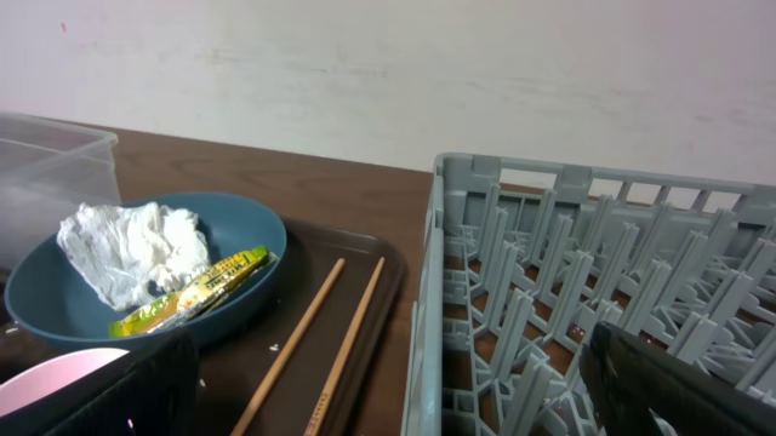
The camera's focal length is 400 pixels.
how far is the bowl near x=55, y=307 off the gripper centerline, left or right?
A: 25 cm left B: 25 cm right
A
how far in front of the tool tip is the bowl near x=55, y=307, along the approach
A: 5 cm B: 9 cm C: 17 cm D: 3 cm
C
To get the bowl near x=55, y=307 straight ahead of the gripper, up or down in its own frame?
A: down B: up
A
